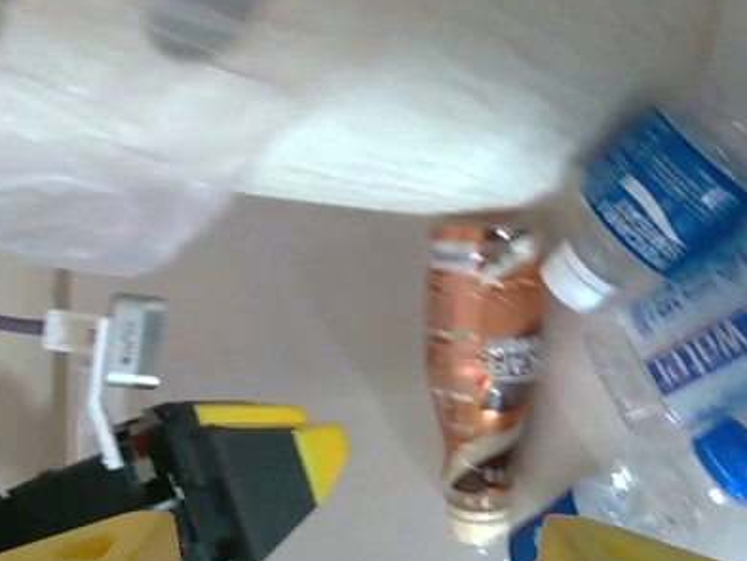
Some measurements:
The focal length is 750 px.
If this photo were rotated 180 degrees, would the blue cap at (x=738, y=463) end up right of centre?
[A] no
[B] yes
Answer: [A]
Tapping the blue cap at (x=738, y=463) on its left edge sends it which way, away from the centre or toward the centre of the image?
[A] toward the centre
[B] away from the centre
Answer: [B]
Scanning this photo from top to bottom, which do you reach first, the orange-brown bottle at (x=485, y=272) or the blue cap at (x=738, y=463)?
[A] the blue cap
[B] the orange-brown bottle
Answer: [B]
